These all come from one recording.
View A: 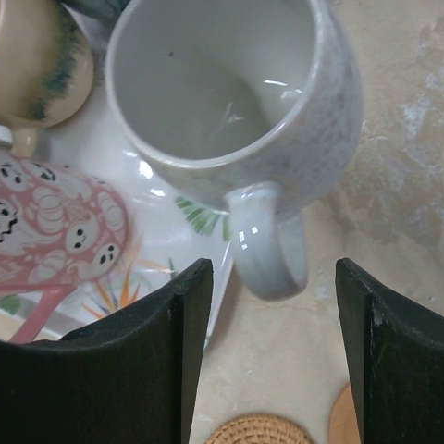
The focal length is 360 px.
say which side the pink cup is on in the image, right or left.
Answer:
Left.
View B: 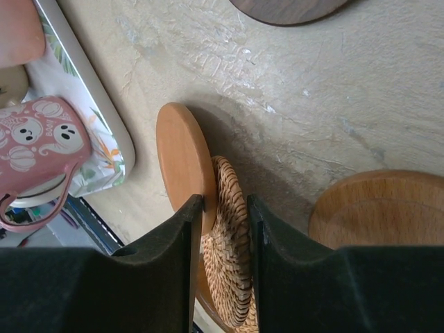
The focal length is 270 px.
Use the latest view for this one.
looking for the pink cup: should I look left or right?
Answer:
Left.
